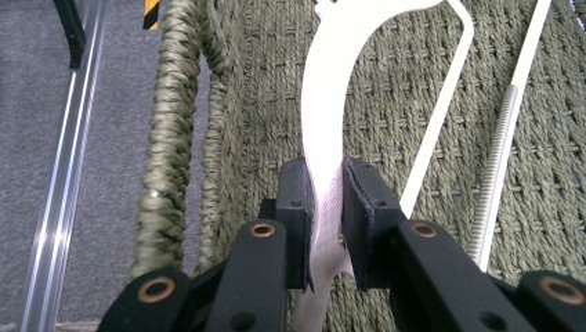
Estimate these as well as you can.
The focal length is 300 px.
How far into the scene is the point at (499, 224), counting from the camera (inches)? Roughly is fine.
Answer:
7 inches.
Checking: how far is the point at (557, 116) from my camera right now (inches)? Roughly is fine.
Answer:
8 inches.
Estimate depth: the point at (91, 285). Report lengths in inches. Roughly is fine.
Answer:
33 inches.
